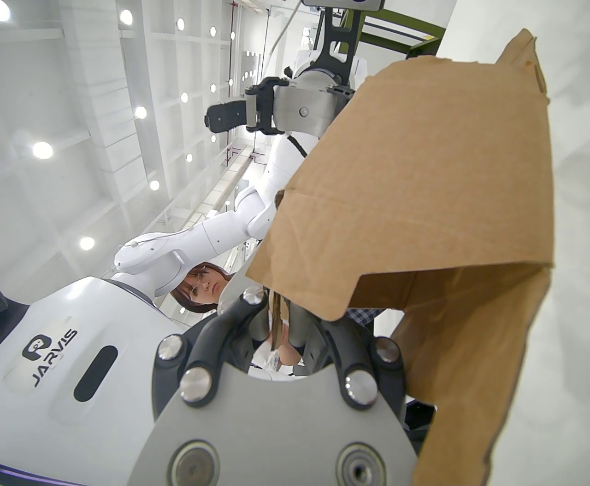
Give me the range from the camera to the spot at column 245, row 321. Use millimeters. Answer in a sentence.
It's 79 mm away.
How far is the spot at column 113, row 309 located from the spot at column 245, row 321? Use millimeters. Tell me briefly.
Approximately 359 mm.
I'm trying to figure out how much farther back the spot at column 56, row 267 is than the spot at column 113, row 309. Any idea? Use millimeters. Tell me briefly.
Around 3067 mm deeper.
